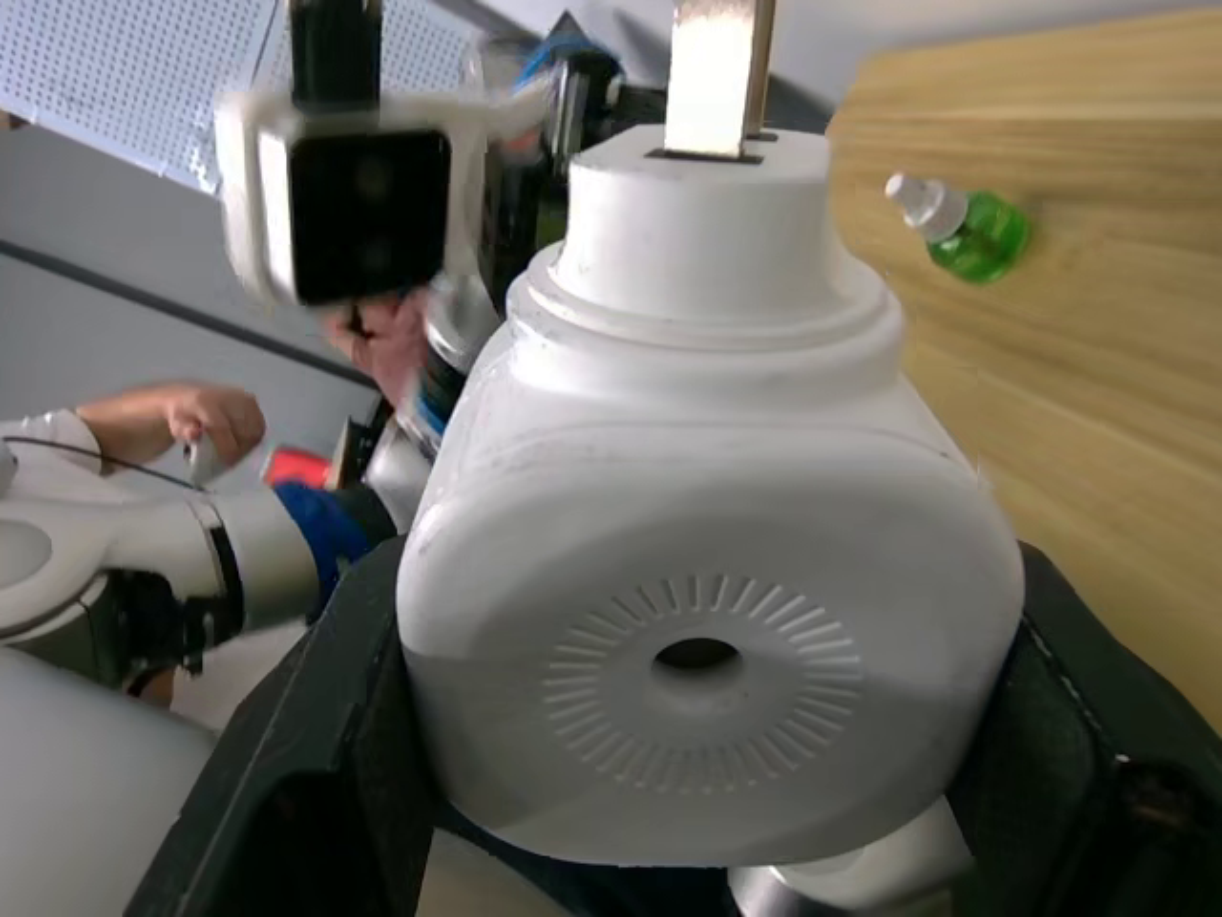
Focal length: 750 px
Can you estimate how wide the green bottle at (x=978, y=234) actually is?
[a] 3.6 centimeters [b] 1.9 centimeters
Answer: [a]
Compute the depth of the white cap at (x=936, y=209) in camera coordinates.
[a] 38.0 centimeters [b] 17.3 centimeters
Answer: [a]
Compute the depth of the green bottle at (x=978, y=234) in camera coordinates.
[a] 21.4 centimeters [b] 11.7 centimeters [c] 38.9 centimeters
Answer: [c]
